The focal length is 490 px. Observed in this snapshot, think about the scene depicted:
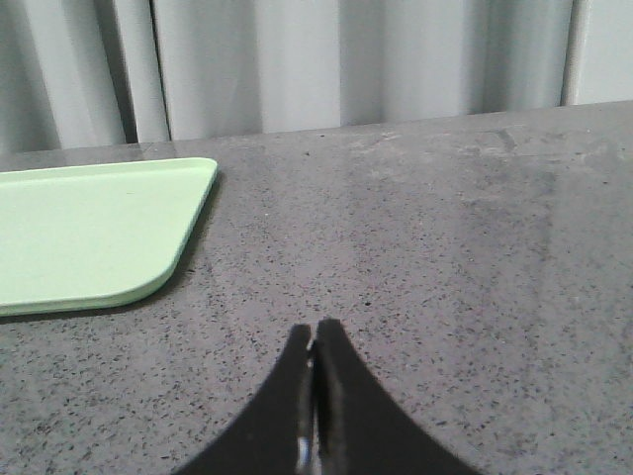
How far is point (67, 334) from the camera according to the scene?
0.901 feet

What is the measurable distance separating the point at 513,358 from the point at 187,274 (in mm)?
204

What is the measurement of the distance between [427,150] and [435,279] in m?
0.262

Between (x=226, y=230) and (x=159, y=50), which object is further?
(x=159, y=50)

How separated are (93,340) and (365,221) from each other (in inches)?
8.13

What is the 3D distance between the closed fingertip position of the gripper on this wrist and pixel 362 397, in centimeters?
3.7

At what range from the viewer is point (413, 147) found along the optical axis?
21.22 inches

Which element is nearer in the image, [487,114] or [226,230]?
[226,230]

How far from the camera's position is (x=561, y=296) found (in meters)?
0.272

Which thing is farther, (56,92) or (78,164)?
(56,92)

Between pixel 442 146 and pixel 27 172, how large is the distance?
444mm

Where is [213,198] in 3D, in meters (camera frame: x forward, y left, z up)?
(0.448, 0.092, 0.025)

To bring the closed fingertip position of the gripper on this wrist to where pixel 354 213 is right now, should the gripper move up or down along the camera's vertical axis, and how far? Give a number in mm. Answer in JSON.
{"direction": "up", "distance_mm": 42}

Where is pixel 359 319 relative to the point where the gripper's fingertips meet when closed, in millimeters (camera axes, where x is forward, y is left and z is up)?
(150, -22, -19)

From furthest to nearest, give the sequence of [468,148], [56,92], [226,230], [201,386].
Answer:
1. [56,92]
2. [468,148]
3. [226,230]
4. [201,386]

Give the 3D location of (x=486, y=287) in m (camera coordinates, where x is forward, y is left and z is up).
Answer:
(0.285, -0.101, -0.036)

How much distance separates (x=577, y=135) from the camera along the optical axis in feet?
1.745

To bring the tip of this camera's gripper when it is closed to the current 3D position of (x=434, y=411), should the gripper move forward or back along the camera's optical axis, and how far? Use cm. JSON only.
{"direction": "forward", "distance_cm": 9.0}

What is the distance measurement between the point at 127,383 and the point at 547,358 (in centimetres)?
20.0

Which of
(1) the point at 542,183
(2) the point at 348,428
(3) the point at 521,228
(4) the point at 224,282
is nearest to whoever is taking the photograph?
(2) the point at 348,428

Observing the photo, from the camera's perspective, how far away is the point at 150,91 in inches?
24.69

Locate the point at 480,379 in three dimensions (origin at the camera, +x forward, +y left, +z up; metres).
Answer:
(0.221, -0.075, -0.069)

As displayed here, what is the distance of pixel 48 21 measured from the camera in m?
0.591

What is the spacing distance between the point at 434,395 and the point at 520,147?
370 millimetres

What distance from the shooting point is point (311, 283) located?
303mm

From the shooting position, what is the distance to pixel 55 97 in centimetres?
63.6

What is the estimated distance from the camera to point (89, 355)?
0.257 meters
